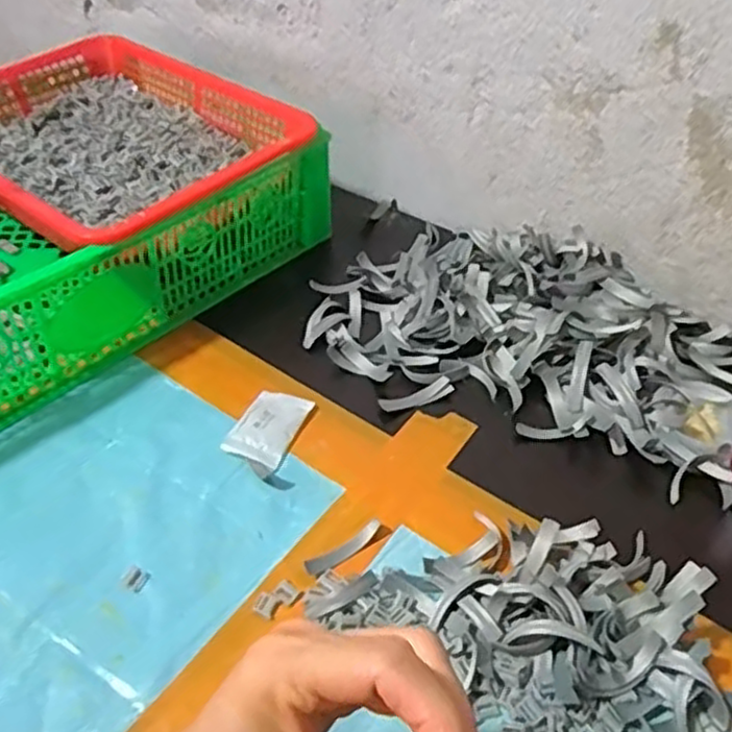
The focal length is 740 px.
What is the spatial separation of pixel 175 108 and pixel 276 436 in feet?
1.19

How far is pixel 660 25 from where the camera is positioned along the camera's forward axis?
0.51 metres

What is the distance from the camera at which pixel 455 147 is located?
66.0 cm

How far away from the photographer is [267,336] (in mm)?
576

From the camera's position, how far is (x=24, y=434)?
0.49m

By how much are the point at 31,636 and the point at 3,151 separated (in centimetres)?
44.3

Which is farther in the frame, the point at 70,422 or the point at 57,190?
the point at 57,190

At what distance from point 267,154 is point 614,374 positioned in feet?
0.99

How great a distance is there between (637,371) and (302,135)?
311 mm

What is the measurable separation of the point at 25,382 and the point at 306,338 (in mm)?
201

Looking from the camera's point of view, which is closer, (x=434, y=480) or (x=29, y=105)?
(x=434, y=480)

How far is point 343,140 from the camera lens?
2.402 feet

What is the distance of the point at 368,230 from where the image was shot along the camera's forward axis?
2.349 feet

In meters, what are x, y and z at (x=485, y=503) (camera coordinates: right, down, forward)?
(0.075, 0.086, 0.458)

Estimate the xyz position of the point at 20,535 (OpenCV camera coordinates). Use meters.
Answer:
(-0.203, 0.100, 0.429)

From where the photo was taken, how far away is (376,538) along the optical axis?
43.7cm

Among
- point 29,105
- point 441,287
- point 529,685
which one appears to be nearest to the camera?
point 529,685

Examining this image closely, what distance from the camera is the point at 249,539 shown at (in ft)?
1.42

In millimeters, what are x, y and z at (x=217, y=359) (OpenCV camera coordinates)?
(-113, -5, 557)

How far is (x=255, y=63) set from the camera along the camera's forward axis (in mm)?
742

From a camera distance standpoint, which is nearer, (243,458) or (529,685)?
(529,685)

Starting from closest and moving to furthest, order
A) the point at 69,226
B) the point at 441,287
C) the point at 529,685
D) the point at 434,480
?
the point at 529,685, the point at 434,480, the point at 69,226, the point at 441,287

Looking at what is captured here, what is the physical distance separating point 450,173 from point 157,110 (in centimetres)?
27.7
